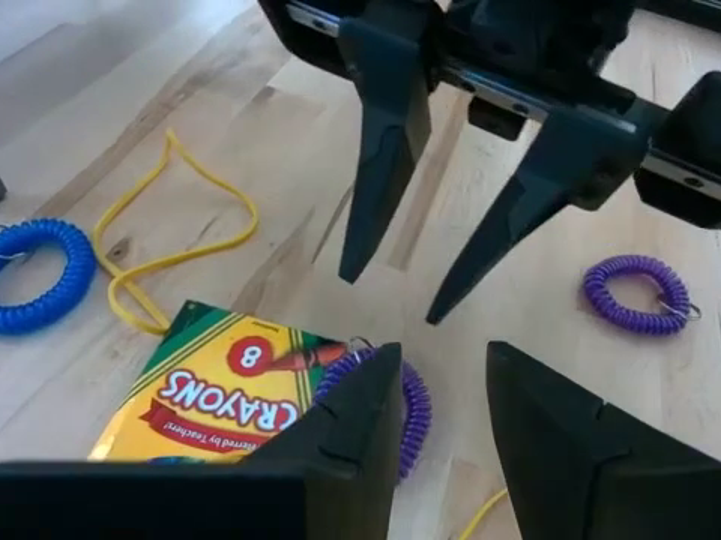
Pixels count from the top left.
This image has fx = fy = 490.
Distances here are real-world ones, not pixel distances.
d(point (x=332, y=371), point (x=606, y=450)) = 13.4 centimetres
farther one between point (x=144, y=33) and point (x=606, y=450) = point (x=144, y=33)
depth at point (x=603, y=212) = 28.2 centimetres
